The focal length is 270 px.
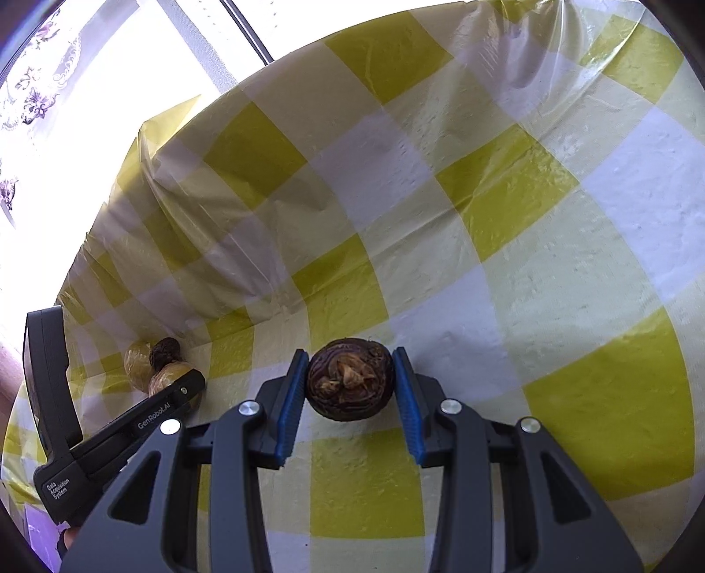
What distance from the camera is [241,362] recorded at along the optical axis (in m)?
0.197

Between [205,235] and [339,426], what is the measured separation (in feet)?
0.528

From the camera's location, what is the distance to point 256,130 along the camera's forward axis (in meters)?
0.142

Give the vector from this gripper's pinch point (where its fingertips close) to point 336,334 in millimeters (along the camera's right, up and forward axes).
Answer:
(-10, 10, 33)

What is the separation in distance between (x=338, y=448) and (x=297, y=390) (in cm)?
5.3

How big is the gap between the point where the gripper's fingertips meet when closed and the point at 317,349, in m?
0.044

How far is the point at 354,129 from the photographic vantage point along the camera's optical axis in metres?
0.139

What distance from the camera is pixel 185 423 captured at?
180mm

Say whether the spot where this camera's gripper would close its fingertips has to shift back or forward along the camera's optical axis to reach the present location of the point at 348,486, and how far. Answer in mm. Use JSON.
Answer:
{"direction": "back", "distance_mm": 23}

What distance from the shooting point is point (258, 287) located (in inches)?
7.89

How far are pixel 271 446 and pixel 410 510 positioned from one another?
73 millimetres

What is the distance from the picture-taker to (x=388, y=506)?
93 millimetres

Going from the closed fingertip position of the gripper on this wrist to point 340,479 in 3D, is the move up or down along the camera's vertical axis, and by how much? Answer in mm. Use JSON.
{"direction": "down", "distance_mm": 56}

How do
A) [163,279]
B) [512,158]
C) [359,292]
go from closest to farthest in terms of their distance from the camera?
[512,158] < [359,292] < [163,279]

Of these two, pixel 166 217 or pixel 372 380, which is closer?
pixel 372 380

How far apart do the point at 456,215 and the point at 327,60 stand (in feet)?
0.386

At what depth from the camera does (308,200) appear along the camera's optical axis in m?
0.165

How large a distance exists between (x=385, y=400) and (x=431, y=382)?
2.3 cm

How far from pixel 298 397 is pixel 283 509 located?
3.14 inches

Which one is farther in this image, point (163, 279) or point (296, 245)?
point (163, 279)

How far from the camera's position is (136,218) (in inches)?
6.77

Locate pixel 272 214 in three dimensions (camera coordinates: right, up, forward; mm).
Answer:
(-54, 51, 174)

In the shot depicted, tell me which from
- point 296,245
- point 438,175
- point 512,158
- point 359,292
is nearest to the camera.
point 512,158

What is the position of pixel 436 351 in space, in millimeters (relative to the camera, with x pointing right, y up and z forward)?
(38, -27, 116)

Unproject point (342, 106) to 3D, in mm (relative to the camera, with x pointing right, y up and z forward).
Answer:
(-5, 107, 133)

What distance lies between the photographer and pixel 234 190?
0.166m

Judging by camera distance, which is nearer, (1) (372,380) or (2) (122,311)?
(1) (372,380)
